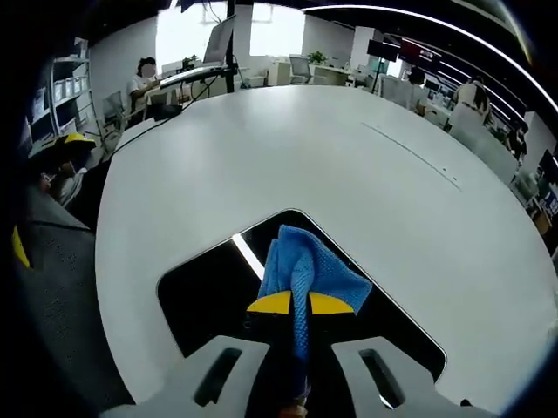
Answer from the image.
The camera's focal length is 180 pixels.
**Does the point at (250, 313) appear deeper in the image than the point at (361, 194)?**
no

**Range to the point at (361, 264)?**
0.150 meters

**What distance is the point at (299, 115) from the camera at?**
0.390 meters

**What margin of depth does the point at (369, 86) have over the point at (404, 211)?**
2.894 meters

